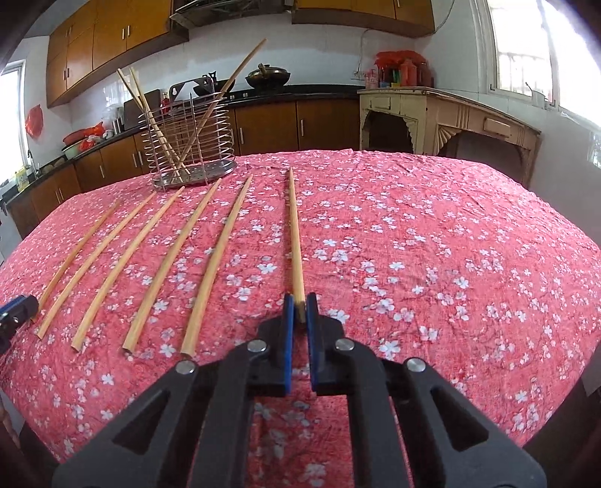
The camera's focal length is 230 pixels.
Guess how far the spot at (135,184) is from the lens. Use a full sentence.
From the viewpoint of this photo, the spot at (135,184) is 38.0cm away.
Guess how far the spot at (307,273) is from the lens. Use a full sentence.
From the viewpoint of this photo, the spot at (307,273) is 15.6cm away.
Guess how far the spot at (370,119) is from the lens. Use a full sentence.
From the viewpoint of this photo, the spot at (370,119) is 118.9cm away.
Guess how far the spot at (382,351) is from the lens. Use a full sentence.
From the viewpoint of this photo, the spot at (382,351) is 10.6cm away.
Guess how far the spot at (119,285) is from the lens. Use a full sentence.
From the viewpoint of this photo, the spot at (119,285) is 14.7cm away.
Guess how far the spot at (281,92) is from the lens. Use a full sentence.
From the viewpoint of this photo, the spot at (281,92) is 142.7cm away.
